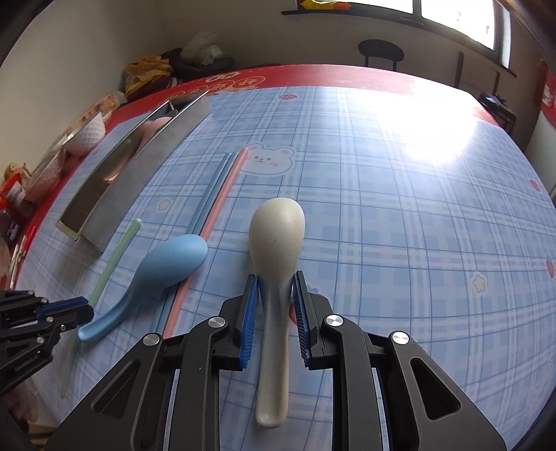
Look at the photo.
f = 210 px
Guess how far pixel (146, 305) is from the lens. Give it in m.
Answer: 0.136 metres
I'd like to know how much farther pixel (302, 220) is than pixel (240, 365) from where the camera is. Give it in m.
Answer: 0.070 metres
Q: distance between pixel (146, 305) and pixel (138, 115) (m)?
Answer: 0.528 metres
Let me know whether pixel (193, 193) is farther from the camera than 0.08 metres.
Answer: Yes
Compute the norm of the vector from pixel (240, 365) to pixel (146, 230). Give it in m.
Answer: 0.166 metres
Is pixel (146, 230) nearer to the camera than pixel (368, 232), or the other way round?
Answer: Pixel (368, 232)
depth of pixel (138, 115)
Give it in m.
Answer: 0.423 metres
